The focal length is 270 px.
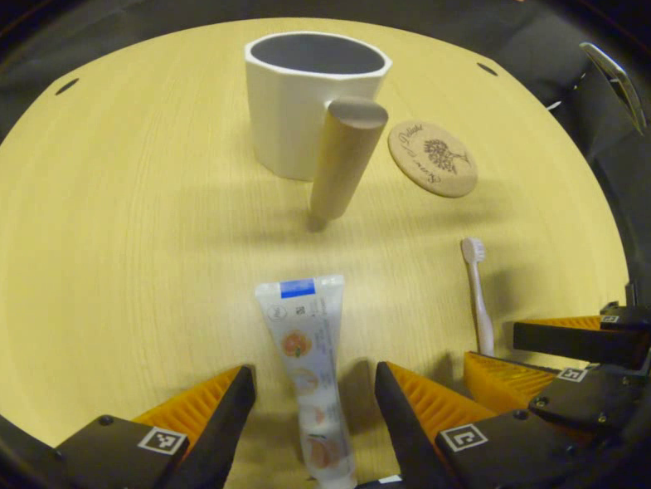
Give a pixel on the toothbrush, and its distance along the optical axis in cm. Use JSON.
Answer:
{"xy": [478, 290], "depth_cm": 17.8}

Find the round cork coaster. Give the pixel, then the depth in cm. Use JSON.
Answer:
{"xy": [432, 158], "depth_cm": 21.5}

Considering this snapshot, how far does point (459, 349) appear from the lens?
6.62 inches

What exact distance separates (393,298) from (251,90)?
6.73 inches

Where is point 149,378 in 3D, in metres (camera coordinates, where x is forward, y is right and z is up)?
(0.130, -0.120, -0.101)

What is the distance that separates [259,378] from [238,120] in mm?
233

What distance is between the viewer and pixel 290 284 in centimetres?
16.4

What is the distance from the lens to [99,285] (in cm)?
14.3

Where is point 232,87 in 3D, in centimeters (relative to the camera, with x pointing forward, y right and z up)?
(21.9, -9.2, 18.8)

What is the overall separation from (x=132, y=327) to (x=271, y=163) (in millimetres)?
165

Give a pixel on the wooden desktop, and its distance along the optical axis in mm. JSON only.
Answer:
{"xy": [114, 232], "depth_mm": 158}

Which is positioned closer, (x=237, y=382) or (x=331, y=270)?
(x=237, y=382)

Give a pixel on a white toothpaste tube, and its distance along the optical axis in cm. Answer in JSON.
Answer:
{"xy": [305, 364], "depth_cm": 14.8}

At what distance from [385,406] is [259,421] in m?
0.09

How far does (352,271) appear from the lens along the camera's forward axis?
6.91 inches

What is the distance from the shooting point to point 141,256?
156 millimetres

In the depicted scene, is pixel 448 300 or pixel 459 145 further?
pixel 459 145

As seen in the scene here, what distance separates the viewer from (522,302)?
0.19 m

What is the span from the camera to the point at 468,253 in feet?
0.61

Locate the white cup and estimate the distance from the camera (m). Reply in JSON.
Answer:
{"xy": [309, 99], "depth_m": 0.113}

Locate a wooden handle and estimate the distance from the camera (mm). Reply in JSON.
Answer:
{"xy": [342, 157], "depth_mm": 109}

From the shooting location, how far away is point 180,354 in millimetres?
140

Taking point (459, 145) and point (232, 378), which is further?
point (459, 145)
